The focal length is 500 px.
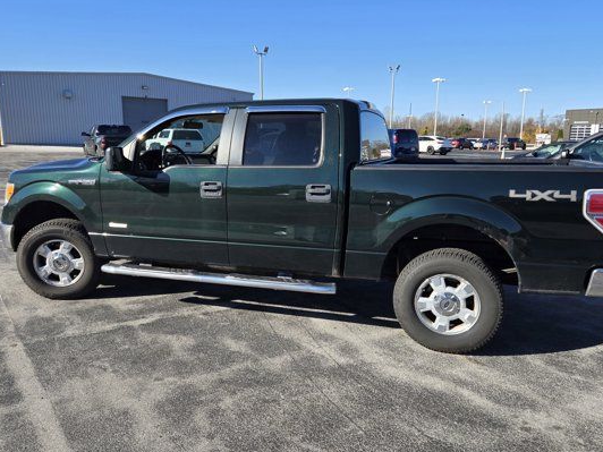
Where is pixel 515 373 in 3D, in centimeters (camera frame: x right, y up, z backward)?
(160, -111, -369)

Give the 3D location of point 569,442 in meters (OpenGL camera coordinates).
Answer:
(1.56, -1.26, -2.83)

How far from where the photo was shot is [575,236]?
369 centimetres

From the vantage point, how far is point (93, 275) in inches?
206

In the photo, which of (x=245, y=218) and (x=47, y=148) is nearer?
(x=245, y=218)

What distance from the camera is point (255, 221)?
448 cm

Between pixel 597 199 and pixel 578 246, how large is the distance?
14.6 inches

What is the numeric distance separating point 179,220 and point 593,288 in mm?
3531

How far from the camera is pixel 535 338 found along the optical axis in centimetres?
435

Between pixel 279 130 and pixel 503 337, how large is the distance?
272 cm

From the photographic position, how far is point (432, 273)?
158 inches

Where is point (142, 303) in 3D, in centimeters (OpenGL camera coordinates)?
(-164, -80, -524)

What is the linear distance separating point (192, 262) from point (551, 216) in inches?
124

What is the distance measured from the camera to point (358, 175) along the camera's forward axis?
4.13 metres

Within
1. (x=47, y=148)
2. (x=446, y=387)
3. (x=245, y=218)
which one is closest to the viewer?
(x=446, y=387)

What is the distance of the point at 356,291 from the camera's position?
5.70 m

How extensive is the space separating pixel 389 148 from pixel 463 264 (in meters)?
2.02

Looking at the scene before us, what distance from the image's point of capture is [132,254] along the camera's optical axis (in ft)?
16.4

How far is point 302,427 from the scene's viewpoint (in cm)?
300

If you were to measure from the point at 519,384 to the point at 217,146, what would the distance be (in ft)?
11.2

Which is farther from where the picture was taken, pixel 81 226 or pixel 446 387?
pixel 81 226

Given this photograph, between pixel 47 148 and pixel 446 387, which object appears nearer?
pixel 446 387

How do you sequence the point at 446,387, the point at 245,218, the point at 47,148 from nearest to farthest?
the point at 446,387 < the point at 245,218 < the point at 47,148
